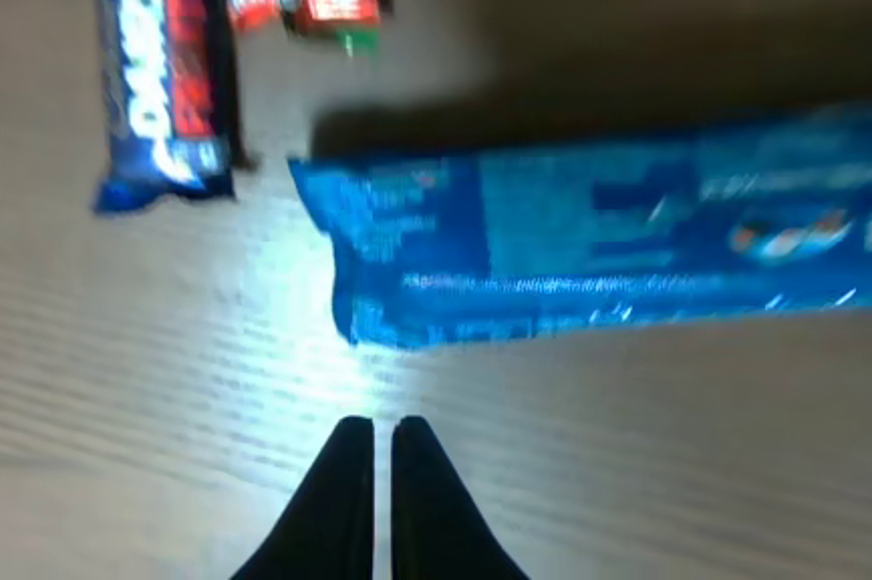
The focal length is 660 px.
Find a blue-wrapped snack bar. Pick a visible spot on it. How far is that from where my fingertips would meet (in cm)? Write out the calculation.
Where the fingertips would meet: at (371, 450), depth ≈ 9.5 cm
Blue-wrapped snack bar: at (830, 208), depth ≈ 12.8 cm
Ahead = object depth − fingertip depth = 12.8 − 9.5 = 3.3 cm
Right of the fingertips ≈ 9.1 cm
Down from the fingertips ≈ -3.6 cm
Straight-line distance = √(ahead² + right² + down²) = √(3.3² + 9.1² + (-3.6)²) = 10.3 cm
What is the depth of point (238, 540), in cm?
22.6
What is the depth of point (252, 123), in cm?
18.0
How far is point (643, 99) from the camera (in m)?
0.165
